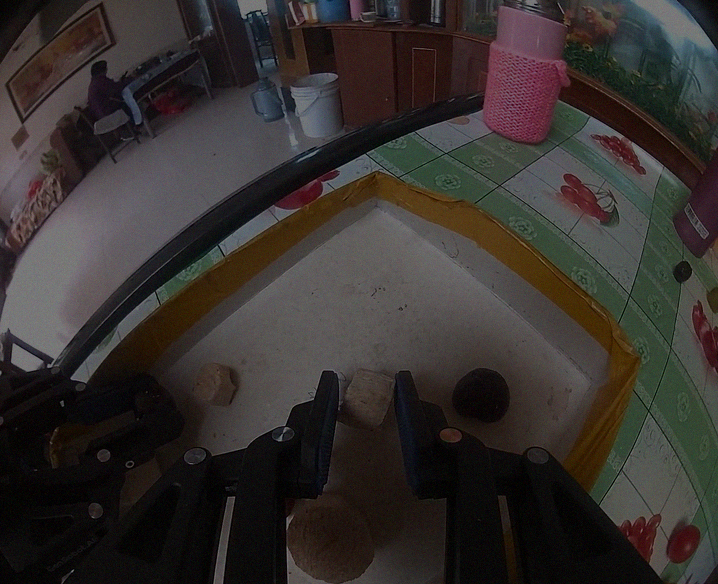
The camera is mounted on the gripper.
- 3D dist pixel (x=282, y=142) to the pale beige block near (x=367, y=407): 75.7 inches
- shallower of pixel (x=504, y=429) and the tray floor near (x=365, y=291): pixel (x=504, y=429)
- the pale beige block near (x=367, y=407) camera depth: 4.3 inches
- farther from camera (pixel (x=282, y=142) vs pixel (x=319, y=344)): pixel (x=282, y=142)
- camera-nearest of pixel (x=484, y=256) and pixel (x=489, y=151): pixel (x=484, y=256)
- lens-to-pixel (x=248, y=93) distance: 95.2 inches
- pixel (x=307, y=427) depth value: 3.1 inches
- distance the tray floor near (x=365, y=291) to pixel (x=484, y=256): 2.7 inches
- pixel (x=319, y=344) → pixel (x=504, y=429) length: 4.1 inches
